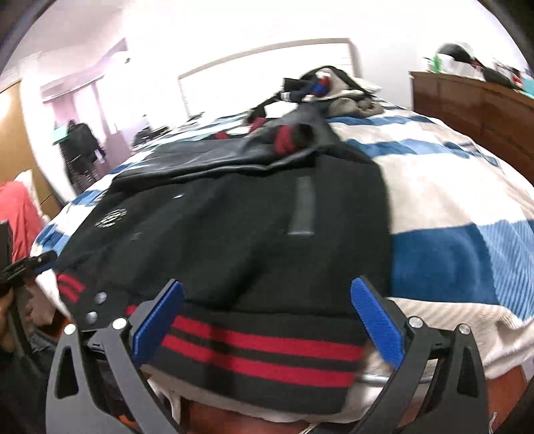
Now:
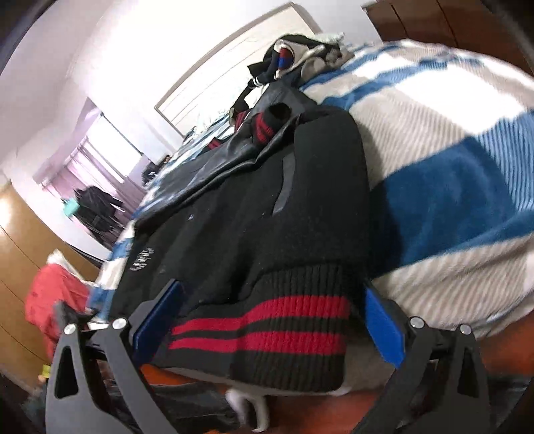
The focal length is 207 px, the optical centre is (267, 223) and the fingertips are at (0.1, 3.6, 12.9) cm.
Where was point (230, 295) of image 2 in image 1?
[225, 301]
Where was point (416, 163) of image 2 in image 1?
[424, 231]
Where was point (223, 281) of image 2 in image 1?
[217, 284]
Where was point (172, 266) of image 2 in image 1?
[149, 239]
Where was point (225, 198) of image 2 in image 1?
[226, 192]
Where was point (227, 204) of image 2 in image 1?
[228, 199]
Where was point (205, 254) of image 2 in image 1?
[195, 242]
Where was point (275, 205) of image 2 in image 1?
[289, 224]
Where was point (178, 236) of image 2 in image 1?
[160, 210]
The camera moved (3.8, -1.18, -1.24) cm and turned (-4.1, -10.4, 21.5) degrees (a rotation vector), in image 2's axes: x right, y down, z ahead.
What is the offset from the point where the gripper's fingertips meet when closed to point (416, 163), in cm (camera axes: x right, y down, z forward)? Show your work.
Match in image 1: (424, 231)
Lens distortion: too large to triangulate
Estimated depth ~ 13.5 cm
Right of the camera ~ 12.5 cm
Down from the camera ~ -5.1 cm
From the fingertips = (right, down, depth) - fingertips = (12.5, -5.1, 13.5) - (0.1, 3.6, 12.9) = (12.4, -8.7, 0.6) cm
Is that point where the fingertips would close? no
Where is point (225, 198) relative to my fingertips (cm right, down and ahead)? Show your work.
Match in image 1: (226, 192)
Lens distortion: small
Without the rotation = (226, 192) rotated by (4.1, 10.4, -21.5) degrees = (252, 188)
Parallax in x = 252 - 225 = 27 px
Pixels from centre = 252 - 267 = -15 px
Depth = (focal length * move right - pixels from centre * move ahead) / parallax = (207 * 3.8 - (-15) * (-1.24)) / 27 = (786.6 - 18.6) / 27 = 768 / 27 = 28.4 cm
Right of the camera ~ -5.9 cm
Down from the camera ~ -3.6 cm
From the fingertips = (right, down, depth) - fingertips = (-5.9, -3.6, 28.4) - (0.1, 3.6, 12.9) = (-6.0, -7.2, 15.5) cm
Is that point where the fingertips would close? no
